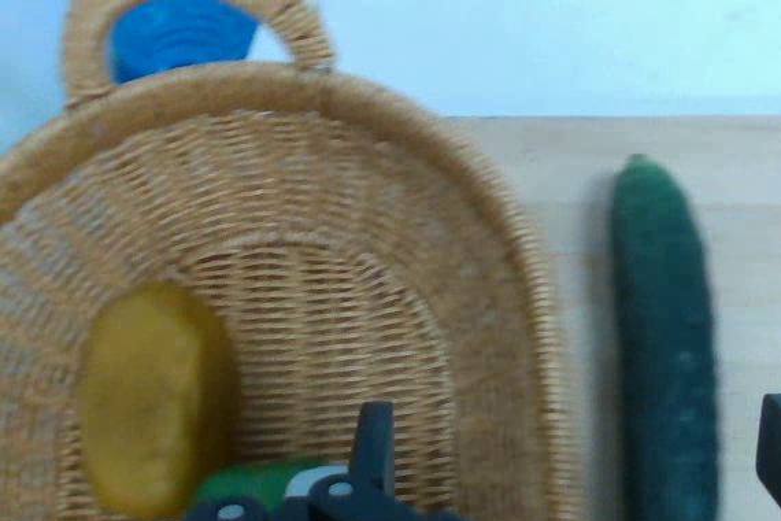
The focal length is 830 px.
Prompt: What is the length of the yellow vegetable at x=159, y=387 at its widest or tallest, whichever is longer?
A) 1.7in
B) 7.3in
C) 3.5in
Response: C)

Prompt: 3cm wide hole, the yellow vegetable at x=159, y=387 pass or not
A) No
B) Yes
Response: A)

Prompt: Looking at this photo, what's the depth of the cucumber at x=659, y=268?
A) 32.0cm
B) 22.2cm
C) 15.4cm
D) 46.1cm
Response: A)

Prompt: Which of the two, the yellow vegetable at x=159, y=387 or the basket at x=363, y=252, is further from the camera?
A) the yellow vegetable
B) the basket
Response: B)

